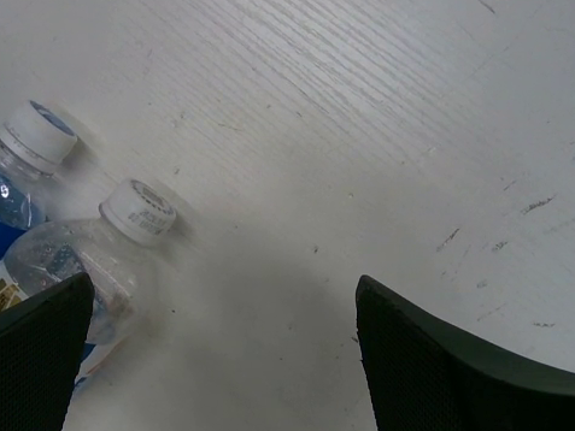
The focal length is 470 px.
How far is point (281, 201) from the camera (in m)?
0.24
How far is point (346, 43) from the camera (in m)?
0.23
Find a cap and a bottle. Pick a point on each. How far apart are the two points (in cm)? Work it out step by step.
Cap: at (134, 207), depth ≈ 20.1 cm
Bottle: at (106, 246), depth ≈ 21.3 cm
Gap in the image plane ≈ 2.3 cm
Depth gap = 21.3 - 20.1 = 1.2 cm
Total distance = sqrt(gap in the image plane^2 + depth gap^2) = sqrt(2.3^2 + 1.2^2) = 2.6 cm
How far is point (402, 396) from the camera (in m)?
0.10
